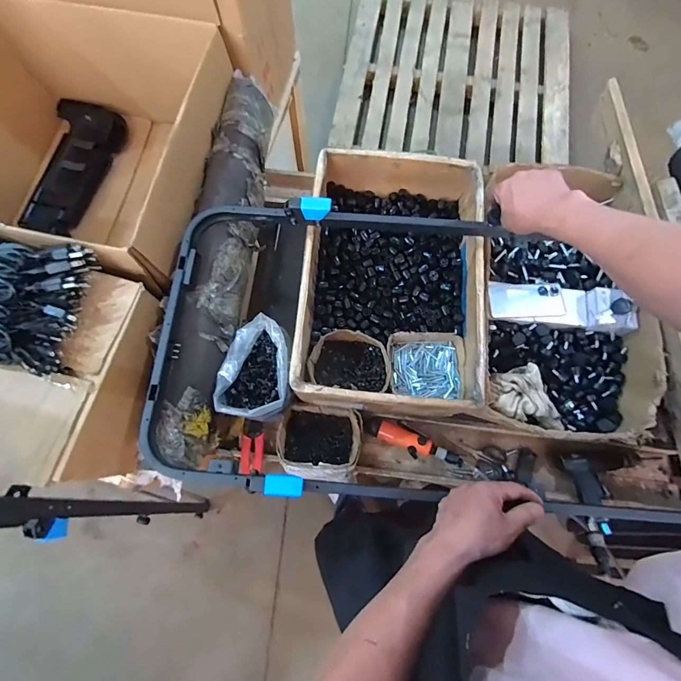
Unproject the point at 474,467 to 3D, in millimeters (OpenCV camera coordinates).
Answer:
(286, 272, 792)

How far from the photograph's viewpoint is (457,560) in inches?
16.39

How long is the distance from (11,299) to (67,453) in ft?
0.843

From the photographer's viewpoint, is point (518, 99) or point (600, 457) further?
point (518, 99)

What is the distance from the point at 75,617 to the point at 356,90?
2.492m

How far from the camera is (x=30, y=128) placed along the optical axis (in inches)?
38.19

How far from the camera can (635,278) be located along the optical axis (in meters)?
0.404

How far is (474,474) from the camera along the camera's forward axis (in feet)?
2.597

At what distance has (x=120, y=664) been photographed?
4.255ft

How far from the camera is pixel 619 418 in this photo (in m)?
0.747

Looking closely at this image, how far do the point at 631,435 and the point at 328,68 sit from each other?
6.711 feet

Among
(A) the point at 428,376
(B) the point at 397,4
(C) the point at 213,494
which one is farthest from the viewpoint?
(B) the point at 397,4

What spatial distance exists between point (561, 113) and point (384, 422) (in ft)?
6.061

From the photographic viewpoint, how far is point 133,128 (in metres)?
1.022

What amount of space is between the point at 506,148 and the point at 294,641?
216.2cm

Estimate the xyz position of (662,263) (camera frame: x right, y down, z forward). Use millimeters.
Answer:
(325, -78, 373)

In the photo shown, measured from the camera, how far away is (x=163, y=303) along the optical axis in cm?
66.8

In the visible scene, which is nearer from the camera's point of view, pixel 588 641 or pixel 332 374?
pixel 588 641

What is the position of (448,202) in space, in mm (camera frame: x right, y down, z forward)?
(258, -329, 883)

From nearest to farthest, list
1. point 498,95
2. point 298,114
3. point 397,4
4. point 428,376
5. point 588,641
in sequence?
point 588,641, point 428,376, point 298,114, point 498,95, point 397,4

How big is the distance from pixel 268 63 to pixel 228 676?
6.458ft

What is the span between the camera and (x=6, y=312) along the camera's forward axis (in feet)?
1.898

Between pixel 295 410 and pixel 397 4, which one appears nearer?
pixel 295 410
